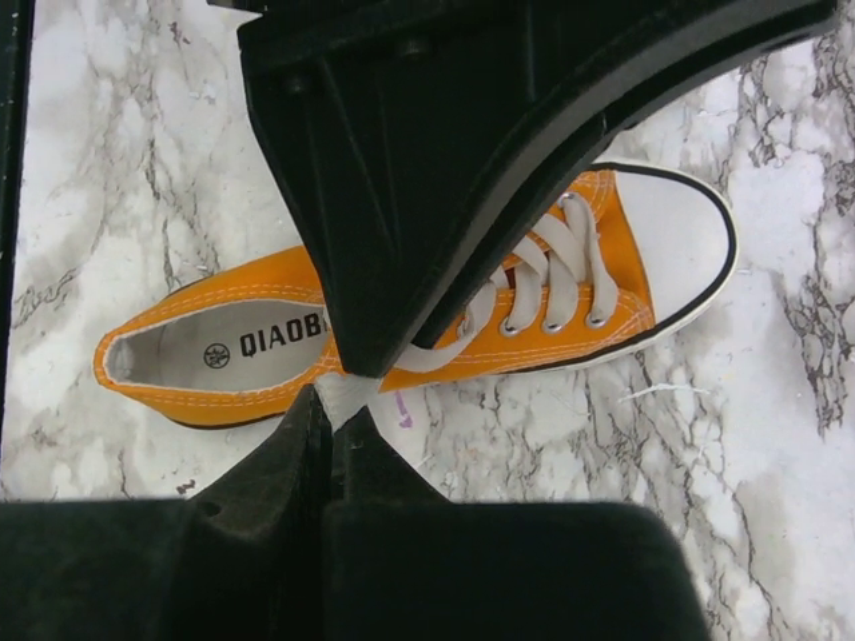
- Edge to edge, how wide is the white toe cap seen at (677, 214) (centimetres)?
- Roughly 3.7 cm
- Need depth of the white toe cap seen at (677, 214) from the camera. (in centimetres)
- Roughly 22.0 cm
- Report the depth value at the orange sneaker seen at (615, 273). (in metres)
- Roughly 0.217 m
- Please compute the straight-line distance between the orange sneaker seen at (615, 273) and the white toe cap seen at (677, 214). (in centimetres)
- Roughly 3.4 cm
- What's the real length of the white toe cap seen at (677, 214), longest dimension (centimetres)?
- Roughly 5.5 cm
